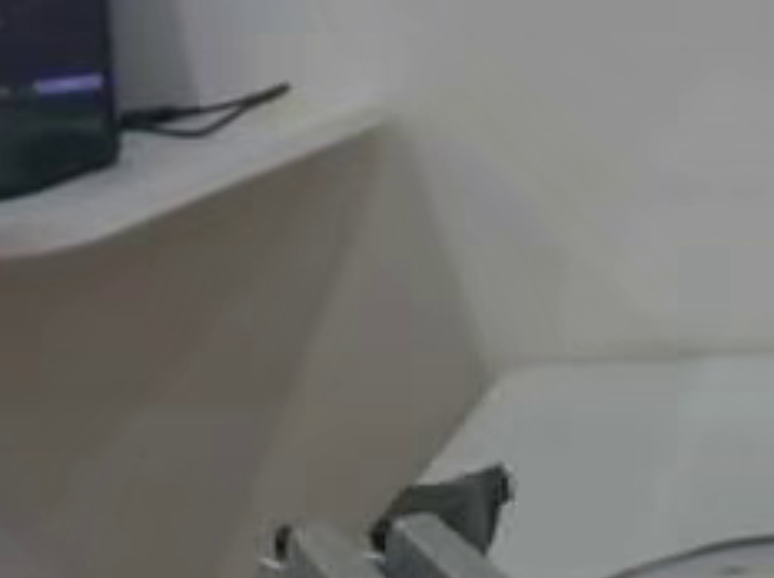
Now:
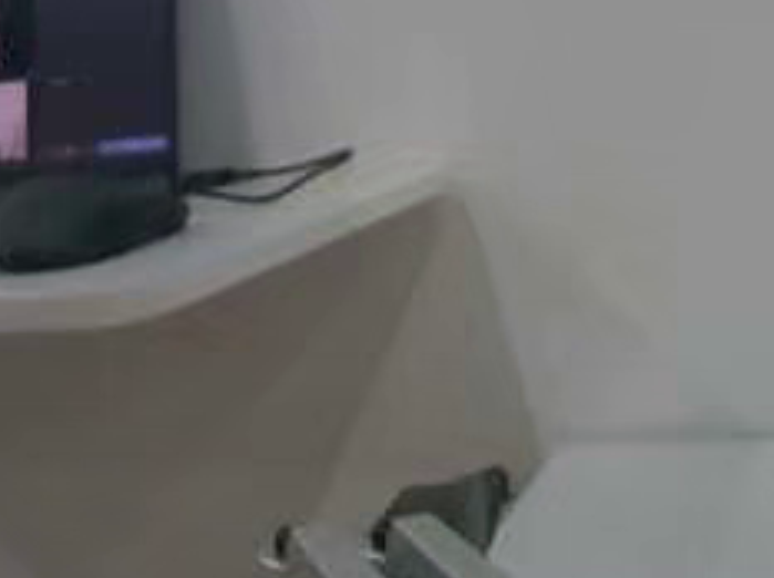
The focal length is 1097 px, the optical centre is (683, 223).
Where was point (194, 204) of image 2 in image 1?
[128, 139]
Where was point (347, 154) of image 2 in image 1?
[283, 88]
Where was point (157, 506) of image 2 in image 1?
[114, 443]
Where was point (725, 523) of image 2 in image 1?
[665, 436]
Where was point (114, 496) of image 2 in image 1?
[70, 435]
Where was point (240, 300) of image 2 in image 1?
[186, 237]
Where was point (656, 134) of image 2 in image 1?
[591, 60]
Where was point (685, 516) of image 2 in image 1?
[626, 431]
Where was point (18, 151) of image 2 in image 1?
out of view
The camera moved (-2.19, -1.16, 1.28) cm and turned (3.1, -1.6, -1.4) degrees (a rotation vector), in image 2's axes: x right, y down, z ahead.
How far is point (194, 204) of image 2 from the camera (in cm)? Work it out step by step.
Match in image 1: (128, 139)
Lens distortion: small
Without the rotation = (128, 139) rotated by (-3.1, 1.6, 1.4) degrees = (169, 186)
Shift in x = 169 − 194 = -25 px
Pixels from centre = 169 − 683 = -514 px
Depth = (focal length × move right − pixels from centre × move ahead) ÷ shift = (1097 × (-2.19) − (-514) × 1.28) ÷ (-25) = (-2402.43 − (-657.92)) ÷ (-25) = -1744.51 ÷ (-25) = 69.8 cm
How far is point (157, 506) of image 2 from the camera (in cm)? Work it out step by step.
Match in image 1: (114, 443)
Lens distortion: small
Without the rotation = (114, 443) rotated by (-3.1, 1.6, 1.4) degrees = (140, 488)
Shift in y = 488 − 506 = -18 px
Pixels from centre = 488 − 223 = 265 px
Depth = (focal length × move down − pixels from centre × move ahead) ÷ shift = (1097 × (-1.16) − 265 × 1.28) ÷ (-18) = (-1272.52 − 339.2) ÷ (-18) = -1611.72 ÷ (-18) = 89.5 cm
